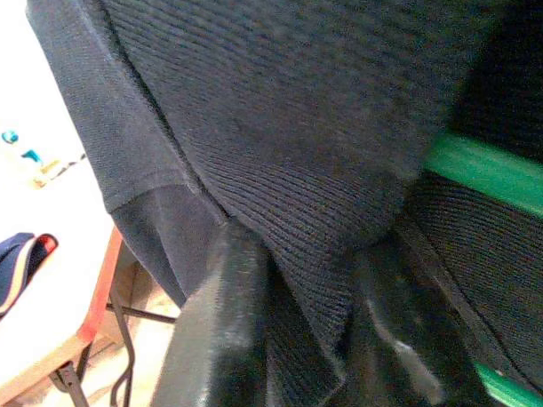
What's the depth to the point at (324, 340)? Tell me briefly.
The point at (324, 340) is at a depth of 0.073 metres.
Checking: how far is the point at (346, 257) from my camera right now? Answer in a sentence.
The point at (346, 257) has a depth from the camera of 0.070 metres.
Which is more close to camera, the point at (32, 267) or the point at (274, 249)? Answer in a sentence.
Looking at the point at (32, 267) and the point at (274, 249), the camera sits closer to the point at (274, 249).
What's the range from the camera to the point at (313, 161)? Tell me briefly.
The scene depth at the point at (313, 161) is 0.067 metres.
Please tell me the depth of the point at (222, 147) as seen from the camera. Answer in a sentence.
From the lens, the point at (222, 147) is about 0.074 metres away.
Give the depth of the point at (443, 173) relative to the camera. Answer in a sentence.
Measured from the camera, the point at (443, 173) is 0.062 metres away.
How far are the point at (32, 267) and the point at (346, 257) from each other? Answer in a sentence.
From the point at (32, 267) to the point at (346, 257) it is 0.540 metres.
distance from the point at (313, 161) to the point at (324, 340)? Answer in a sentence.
From the point at (313, 161) to the point at (324, 340) it is 0.037 metres.
